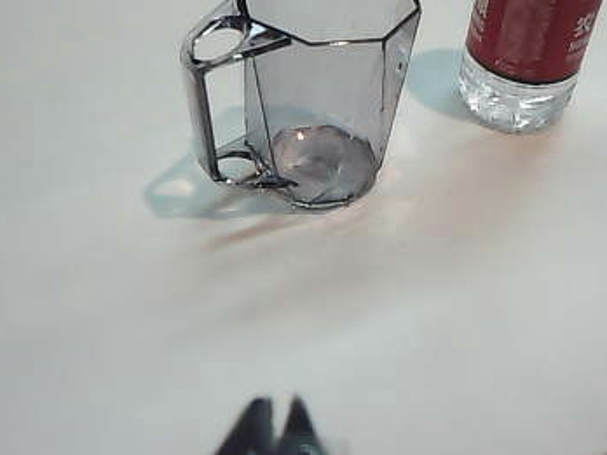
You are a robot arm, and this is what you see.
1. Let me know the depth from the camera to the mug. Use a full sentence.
In camera coordinates, the mug has a depth of 0.330 m.
